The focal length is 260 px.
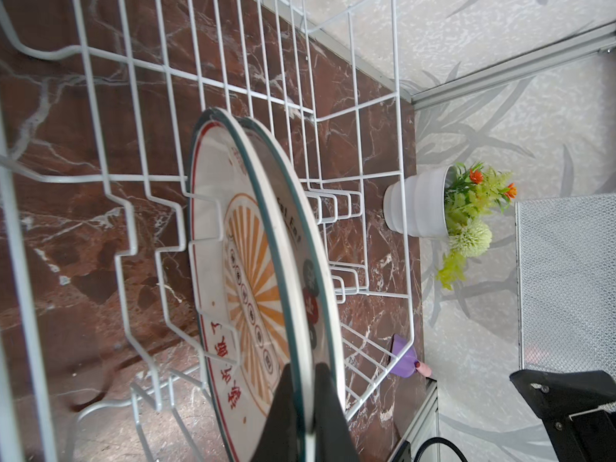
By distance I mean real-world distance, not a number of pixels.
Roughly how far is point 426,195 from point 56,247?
0.466 meters

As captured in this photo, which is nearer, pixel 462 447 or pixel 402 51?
pixel 402 51

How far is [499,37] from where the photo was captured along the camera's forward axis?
48.4cm

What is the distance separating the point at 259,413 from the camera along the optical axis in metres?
0.143

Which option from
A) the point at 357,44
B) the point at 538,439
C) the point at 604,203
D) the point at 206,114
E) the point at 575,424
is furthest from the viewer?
the point at 538,439

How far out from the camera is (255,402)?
147 millimetres

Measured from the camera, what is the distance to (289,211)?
0.314 feet

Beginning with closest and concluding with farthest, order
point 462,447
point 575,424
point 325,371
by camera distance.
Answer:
point 325,371
point 575,424
point 462,447

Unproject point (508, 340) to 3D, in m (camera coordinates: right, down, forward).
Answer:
(0.480, 0.245, 0.623)

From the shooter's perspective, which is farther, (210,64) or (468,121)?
(468,121)

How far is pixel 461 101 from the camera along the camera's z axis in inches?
25.20

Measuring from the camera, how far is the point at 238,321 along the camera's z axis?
0.161 metres

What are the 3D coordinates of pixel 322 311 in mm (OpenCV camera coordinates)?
(5, 25, 87)

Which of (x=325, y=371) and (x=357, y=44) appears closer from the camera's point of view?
(x=325, y=371)

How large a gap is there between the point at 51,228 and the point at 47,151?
48 millimetres

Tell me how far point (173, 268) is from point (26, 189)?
104 millimetres

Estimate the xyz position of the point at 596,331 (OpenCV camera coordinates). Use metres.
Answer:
(0.573, 0.187, 0.517)

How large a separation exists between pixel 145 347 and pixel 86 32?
22.6 cm

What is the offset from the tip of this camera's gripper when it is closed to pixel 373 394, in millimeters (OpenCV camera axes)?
(123, 234, 389)

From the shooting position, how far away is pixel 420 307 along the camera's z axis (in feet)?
2.189

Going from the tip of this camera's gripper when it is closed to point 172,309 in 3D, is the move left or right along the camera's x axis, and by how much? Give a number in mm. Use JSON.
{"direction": "left", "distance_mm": 117}

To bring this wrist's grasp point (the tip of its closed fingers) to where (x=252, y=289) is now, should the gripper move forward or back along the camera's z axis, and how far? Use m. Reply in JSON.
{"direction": "forward", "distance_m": 0.047}

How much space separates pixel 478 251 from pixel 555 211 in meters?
0.278

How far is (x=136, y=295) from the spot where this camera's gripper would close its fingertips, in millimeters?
176

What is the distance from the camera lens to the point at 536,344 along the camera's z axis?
0.580 meters

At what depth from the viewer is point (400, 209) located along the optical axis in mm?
485

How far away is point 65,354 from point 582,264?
0.798m
